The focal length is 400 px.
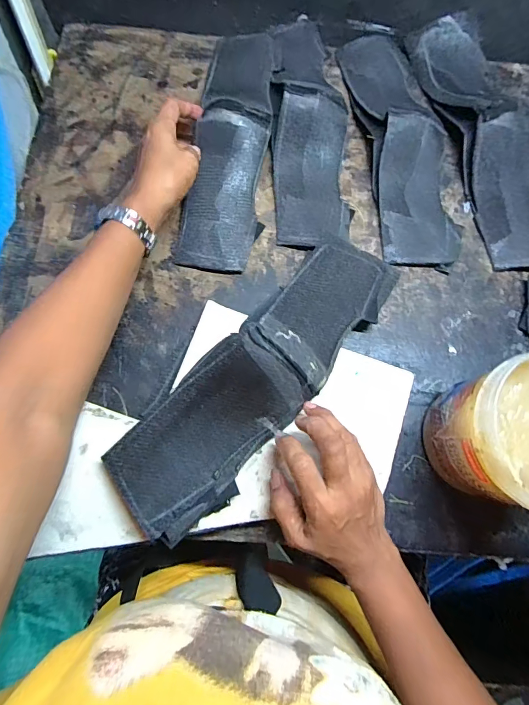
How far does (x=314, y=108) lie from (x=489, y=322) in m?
0.311

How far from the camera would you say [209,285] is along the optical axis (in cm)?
43.9

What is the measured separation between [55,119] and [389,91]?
424 mm

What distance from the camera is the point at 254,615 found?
1.003ft

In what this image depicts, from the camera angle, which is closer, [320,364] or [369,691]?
[369,691]

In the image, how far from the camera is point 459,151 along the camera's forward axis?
0.491 m

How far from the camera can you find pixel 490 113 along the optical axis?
1.465 feet

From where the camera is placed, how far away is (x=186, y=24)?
0.577 metres

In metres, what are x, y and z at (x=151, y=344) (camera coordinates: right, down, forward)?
(-0.119, -0.009, 0.417)

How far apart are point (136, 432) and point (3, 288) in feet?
0.738

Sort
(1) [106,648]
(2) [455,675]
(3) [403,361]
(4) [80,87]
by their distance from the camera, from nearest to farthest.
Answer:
(1) [106,648] < (2) [455,675] < (3) [403,361] < (4) [80,87]

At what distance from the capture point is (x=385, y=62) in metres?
0.529

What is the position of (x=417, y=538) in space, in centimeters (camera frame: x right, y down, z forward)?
(14.5, 17.7, 37.7)

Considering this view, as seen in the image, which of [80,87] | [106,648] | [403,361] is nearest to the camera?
[106,648]

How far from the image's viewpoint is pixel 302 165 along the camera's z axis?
0.470 meters

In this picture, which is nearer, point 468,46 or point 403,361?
point 403,361

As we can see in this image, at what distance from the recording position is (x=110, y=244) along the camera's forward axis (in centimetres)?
33.5

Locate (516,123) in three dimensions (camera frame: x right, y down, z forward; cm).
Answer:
(28.8, -26.2, 45.4)

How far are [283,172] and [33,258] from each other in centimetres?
29.9

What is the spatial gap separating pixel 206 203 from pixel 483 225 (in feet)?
1.068

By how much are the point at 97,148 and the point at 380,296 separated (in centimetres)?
38.0

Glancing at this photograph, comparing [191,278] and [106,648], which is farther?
[191,278]

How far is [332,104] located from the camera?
0.460 m
